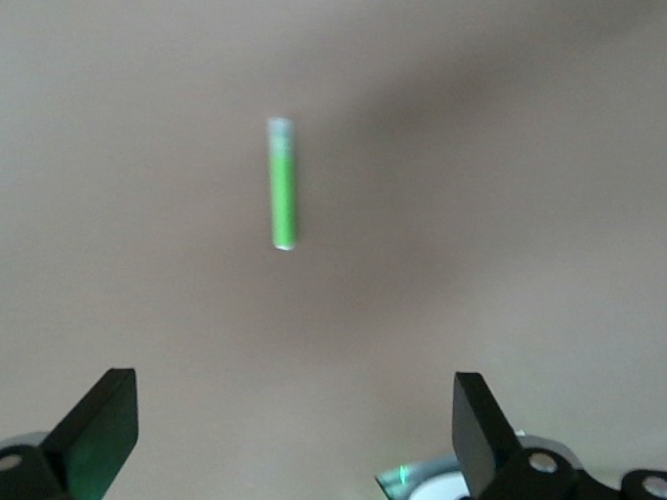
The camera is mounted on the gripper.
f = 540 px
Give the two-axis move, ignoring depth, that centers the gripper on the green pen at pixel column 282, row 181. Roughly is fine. Left: 36 millimetres, then up: 32 millimetres
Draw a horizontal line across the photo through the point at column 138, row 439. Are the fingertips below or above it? Above
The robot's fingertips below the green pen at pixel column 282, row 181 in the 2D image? Yes
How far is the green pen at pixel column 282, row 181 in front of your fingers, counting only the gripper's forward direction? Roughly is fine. ~334 millimetres
